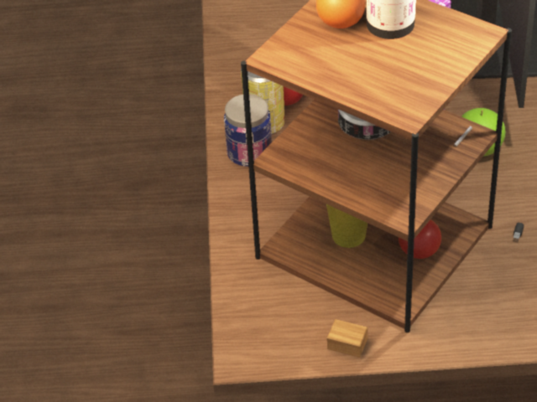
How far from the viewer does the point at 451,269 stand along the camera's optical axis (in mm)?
2119

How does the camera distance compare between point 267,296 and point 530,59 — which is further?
point 530,59

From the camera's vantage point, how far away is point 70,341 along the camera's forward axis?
2.884 metres

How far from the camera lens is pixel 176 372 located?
9.243 ft

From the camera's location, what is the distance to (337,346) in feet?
6.644

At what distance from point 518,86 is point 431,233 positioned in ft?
0.960

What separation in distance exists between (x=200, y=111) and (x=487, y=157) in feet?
3.855

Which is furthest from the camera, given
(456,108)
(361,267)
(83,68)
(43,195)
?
(83,68)

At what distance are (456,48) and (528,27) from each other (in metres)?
0.254

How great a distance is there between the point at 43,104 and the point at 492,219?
1518mm

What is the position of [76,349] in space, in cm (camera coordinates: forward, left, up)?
(286.8, 38.2, -29.7)

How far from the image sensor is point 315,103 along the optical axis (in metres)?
2.111

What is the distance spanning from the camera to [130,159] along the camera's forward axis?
10.654ft

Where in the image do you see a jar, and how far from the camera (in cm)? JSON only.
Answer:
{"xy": [238, 128], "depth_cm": 225.0}

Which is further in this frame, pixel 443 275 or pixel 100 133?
pixel 100 133

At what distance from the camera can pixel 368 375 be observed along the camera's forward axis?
2010 mm

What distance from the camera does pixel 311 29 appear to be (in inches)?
76.30

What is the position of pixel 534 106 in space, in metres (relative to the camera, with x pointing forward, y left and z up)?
(2.378, -0.440, 0.156)
